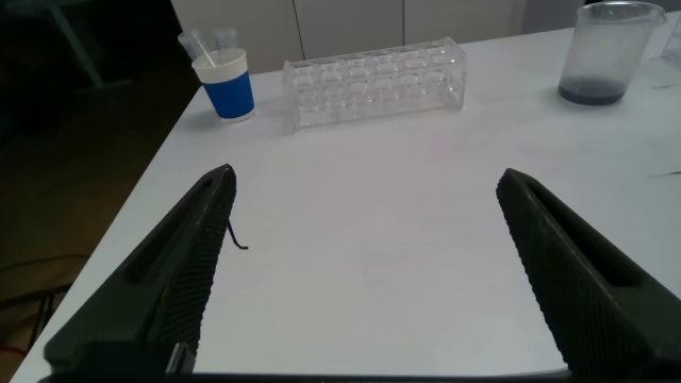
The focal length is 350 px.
Before the grasp: does the blue paper cup located at 226,80 fit within a 14 centimetres grip aperture? Answer yes or no.
Answer: yes
Figure out the length of the blue paper cup located at 226,80. (in cm) Digits only.
Answer: 10.1
How far from the camera would you say the blue paper cup located at 226,80 is? (in cm) Digits only.
Answer: 48.1
